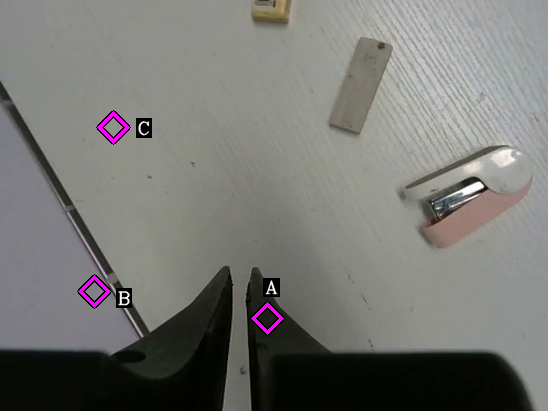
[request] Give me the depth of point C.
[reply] That's 317mm.
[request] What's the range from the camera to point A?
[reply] It's roughly 99mm from the lens.
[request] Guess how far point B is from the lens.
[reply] Looks like 333mm.
